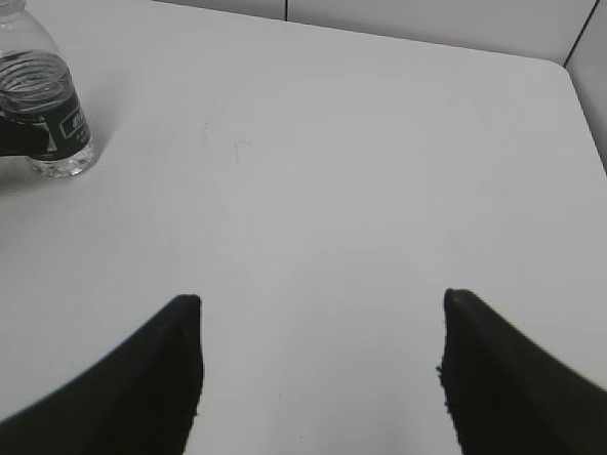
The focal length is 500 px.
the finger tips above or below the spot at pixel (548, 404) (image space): Above
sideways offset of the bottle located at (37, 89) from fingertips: Left by 216 mm
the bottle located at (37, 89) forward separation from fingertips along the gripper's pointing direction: 306 mm
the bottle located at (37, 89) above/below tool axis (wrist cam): Up by 7 mm
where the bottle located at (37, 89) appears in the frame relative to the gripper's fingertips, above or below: Above
